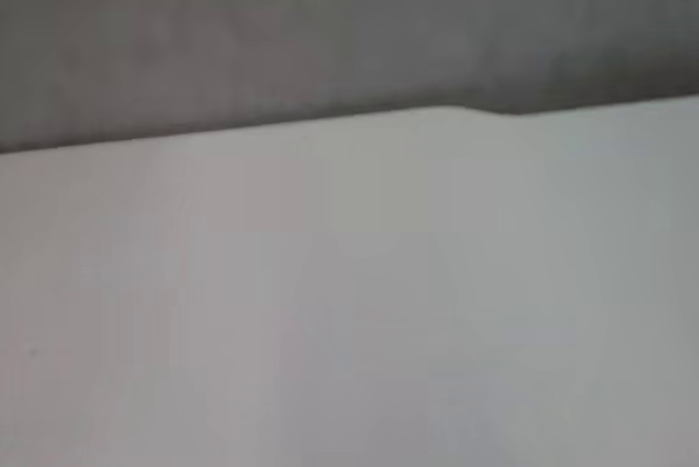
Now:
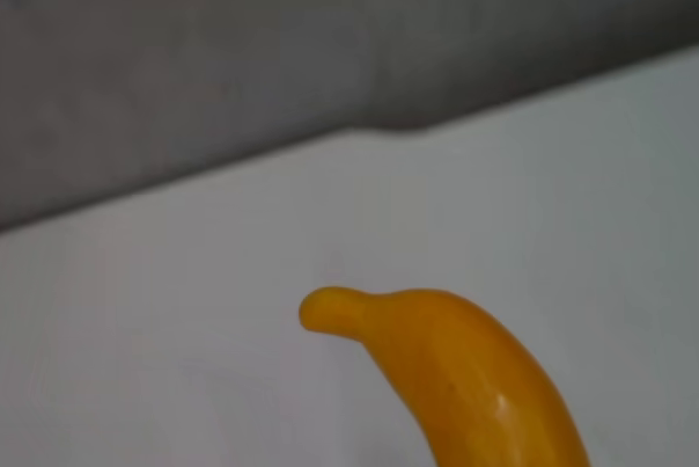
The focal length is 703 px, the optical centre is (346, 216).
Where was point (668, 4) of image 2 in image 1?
out of view
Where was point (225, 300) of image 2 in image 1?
[312, 238]
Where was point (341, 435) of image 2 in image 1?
[438, 378]
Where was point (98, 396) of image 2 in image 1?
[171, 308]
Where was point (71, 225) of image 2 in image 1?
[151, 151]
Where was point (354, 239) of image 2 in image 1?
[453, 202]
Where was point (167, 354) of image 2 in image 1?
[247, 278]
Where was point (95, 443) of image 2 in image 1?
[164, 350]
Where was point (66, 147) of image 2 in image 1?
[168, 67]
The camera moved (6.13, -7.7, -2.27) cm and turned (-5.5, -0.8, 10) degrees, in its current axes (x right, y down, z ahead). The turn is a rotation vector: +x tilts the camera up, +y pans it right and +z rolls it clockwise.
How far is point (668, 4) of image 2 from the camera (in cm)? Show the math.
In image 1: out of view, so can't triangulate
Estimated depth ≈ 51.0 cm
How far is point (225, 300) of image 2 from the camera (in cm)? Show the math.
In image 1: (312, 238)
Lens distortion: small
Corrected for the turn = (312, 238) rotated by (5.5, 0.8, -10) degrees = (320, 176)
Parallax in y = 176 − 300 = -124 px
Pixels from centre = 176 − 216 = -40 px
Depth = (focal length × move down − pixels from centre × move ahead) ÷ parallax = (703 × (-7.7) − (-40) × (-2.27)) ÷ (-124) = (-5413.1 − 90.8) ÷ (-124) = -5503.9 ÷ (-124) = 44.4 cm
